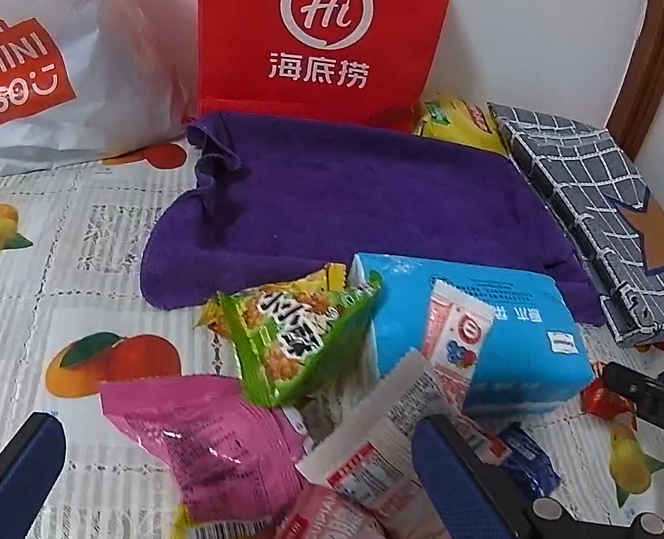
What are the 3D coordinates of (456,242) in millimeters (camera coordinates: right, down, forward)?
(112, -24, 377)

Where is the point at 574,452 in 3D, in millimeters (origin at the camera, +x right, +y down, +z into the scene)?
(181, 123, 255)

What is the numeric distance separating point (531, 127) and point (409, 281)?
0.400 m

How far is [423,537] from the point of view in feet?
0.552

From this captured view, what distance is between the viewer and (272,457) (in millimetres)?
159

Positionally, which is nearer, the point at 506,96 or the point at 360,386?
the point at 360,386

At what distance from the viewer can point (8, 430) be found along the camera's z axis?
0.176 metres

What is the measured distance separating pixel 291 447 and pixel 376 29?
36.0 centimetres

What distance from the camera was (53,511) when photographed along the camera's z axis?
15.7cm

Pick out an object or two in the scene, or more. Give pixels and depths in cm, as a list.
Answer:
- purple towel [360, 201]: 39.0 cm
- red paper bag [325, 4]: 33.7 cm
- pink packet [212, 448]: 15.3 cm

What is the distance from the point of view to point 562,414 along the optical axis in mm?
276

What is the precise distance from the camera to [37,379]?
8.01 inches

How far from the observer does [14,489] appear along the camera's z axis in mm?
63

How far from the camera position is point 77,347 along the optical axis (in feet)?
0.740

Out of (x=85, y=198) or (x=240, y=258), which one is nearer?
(x=240, y=258)

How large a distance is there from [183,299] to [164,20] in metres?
0.347

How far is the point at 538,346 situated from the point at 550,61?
0.521 m

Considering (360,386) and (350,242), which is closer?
(360,386)
